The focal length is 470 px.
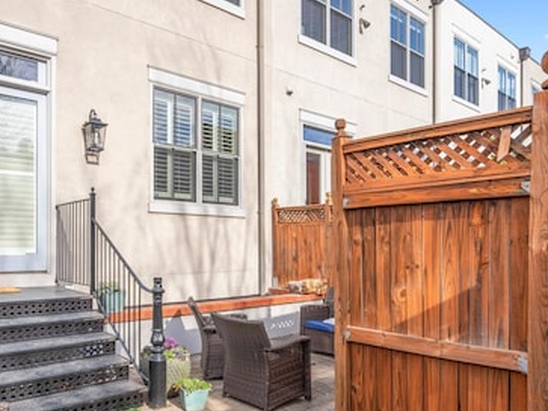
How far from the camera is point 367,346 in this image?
3.44m

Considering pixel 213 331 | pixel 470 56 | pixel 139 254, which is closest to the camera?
pixel 213 331

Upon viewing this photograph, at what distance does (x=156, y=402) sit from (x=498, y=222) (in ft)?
11.0

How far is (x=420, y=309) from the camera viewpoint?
10.4 feet

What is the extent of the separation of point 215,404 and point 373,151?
292 cm

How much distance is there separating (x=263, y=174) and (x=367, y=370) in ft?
17.7

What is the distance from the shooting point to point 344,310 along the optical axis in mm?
3568

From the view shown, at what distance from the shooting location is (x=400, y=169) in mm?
3345

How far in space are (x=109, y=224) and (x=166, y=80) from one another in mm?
2369

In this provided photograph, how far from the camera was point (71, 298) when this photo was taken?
4.85 m

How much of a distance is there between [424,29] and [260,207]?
7705 mm

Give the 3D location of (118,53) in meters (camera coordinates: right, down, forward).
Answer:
(-2.16, -2.09, 6.41)

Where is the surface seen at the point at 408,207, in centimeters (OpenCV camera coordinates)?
(86, 3, 328)

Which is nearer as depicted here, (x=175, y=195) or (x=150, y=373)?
(x=150, y=373)

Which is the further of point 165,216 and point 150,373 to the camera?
point 165,216

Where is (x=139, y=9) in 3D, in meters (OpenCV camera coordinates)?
(-1.95, -2.79, 6.74)

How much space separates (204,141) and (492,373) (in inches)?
222

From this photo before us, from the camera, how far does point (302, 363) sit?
4864 millimetres

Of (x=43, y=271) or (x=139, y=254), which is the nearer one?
(x=43, y=271)

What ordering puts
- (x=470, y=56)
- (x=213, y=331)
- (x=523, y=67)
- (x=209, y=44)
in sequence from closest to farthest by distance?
1. (x=213, y=331)
2. (x=209, y=44)
3. (x=470, y=56)
4. (x=523, y=67)

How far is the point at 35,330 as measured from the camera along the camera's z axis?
14.2 feet

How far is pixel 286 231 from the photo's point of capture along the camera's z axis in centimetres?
855

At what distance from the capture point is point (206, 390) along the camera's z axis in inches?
174
